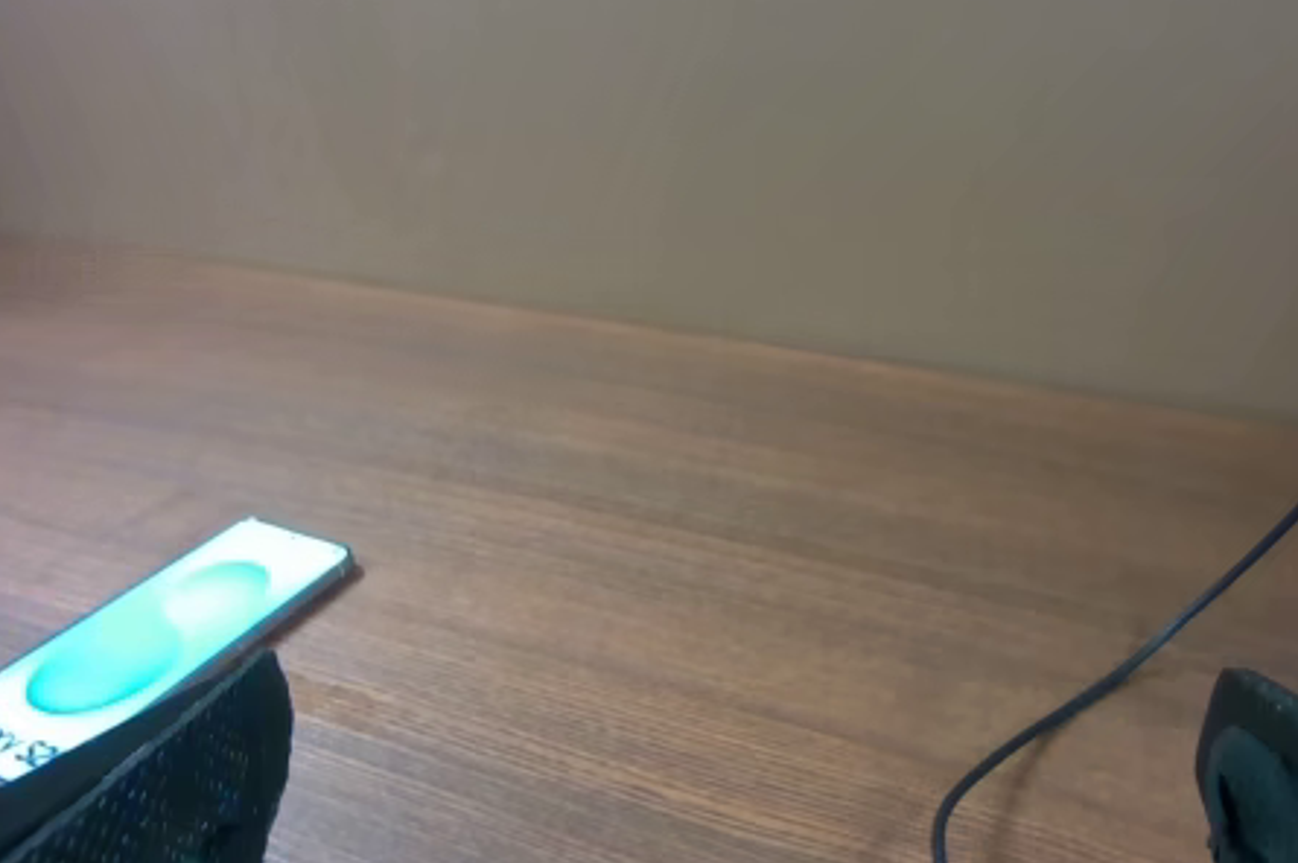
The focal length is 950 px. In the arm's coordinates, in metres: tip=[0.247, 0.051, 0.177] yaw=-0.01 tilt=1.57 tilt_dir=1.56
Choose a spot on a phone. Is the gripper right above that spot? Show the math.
Phone: pixel (176, 628)
Spot straight below the gripper: below the image
Error right in the image ≈ -0.217 m
Error up in the image ≈ 0.217 m
Image right, in the arm's axes = (cos(yaw), sin(yaw)) = (cos(-0.01), sin(-0.01)) = (1.000, -0.010)
Image up, in the arm's axes = (-sin(yaw), cos(yaw)) = (0.010, 1.000)
Move = error right × image right + error up × image up = -0.217 × (1.000, -0.010) + 0.217 × (0.010, 1.000) = (-0.215, 0.219) m
New position = tip + move = (0.247, 0.051) + (-0.215, 0.219) = (0.032, 0.270) m
Distance to move = √((-0.215)² + 0.219²) = 0.307 m
Lined up (within 0.02 m)? 0.307 ≥ 0.02, so no
